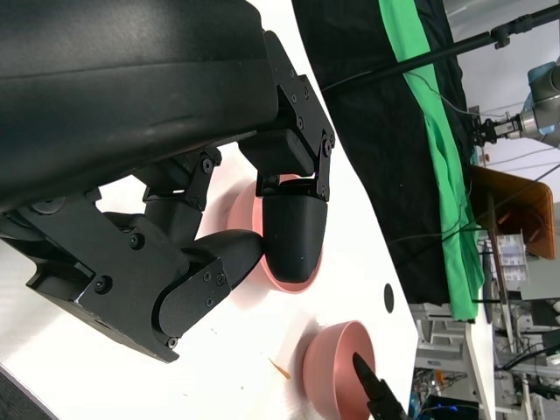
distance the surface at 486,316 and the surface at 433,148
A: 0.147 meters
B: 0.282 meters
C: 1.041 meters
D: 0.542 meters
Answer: C: 1.041 meters
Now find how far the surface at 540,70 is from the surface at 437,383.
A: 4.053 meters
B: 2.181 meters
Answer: B: 2.181 meters
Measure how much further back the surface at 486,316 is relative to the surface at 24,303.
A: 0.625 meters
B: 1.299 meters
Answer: B: 1.299 meters
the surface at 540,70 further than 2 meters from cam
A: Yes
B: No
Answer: B: No
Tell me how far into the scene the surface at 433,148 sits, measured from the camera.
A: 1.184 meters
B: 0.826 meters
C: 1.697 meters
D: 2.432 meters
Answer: B: 0.826 meters
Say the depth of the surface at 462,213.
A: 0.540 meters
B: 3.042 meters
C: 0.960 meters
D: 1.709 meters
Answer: C: 0.960 meters
